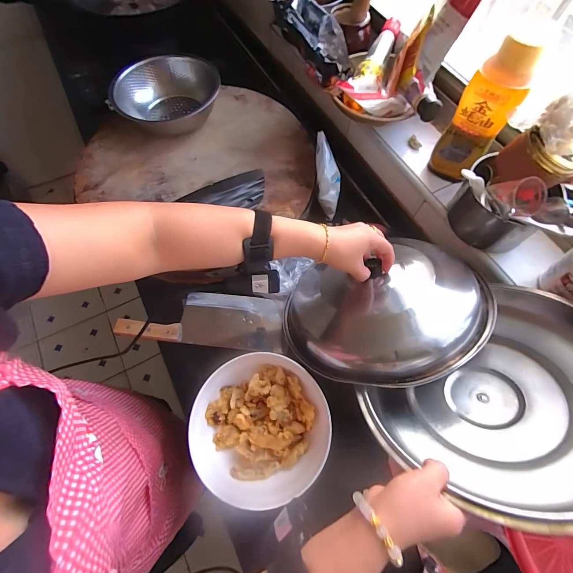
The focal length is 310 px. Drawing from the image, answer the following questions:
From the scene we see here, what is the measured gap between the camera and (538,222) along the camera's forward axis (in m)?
0.417

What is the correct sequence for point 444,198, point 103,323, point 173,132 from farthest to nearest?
point 103,323 > point 173,132 > point 444,198

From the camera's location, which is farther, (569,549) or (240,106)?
(240,106)

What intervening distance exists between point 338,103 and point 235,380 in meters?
0.539

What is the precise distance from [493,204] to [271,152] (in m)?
0.434

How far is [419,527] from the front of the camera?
0.929ft

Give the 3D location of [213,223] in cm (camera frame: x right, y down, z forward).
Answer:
(-7.8, -6.7, 33.6)

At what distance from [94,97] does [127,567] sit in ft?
3.435

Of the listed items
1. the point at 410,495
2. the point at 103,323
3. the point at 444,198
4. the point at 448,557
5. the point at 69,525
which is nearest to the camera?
the point at 69,525

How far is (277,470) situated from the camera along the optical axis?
477mm

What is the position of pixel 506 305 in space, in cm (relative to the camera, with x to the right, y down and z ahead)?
(33.3, 2.8, 47.3)

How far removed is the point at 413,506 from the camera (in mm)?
289

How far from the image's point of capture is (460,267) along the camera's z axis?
1.701 ft

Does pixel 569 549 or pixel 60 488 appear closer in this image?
pixel 60 488

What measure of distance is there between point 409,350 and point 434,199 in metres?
0.311

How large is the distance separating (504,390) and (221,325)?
0.457 meters

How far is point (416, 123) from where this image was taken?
2.025ft

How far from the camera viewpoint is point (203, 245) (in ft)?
1.110

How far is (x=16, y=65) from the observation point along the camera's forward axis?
1318 millimetres

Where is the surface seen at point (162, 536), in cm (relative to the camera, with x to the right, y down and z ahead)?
(-19.7, 39.8, 49.8)

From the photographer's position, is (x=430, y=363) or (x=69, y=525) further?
(x=430, y=363)

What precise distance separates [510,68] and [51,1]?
1.008 m

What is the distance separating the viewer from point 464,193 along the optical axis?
0.504 m
